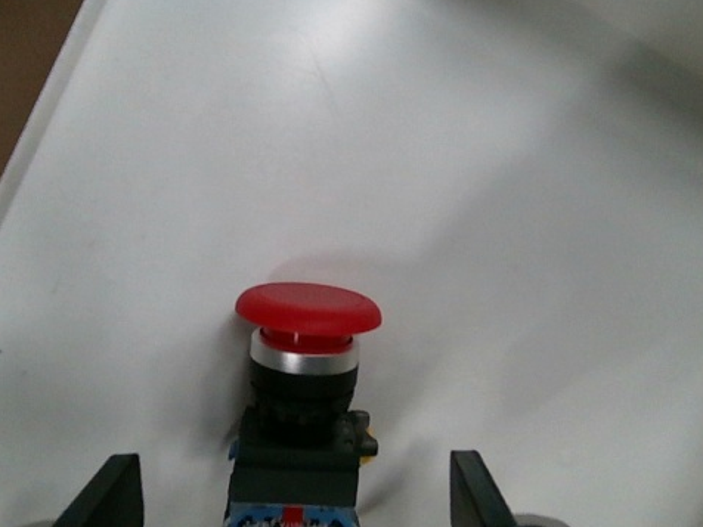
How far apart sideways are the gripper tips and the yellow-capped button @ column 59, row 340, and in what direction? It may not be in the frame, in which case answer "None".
None
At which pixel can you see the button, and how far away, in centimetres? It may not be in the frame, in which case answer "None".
column 300, row 419, 15.1 cm
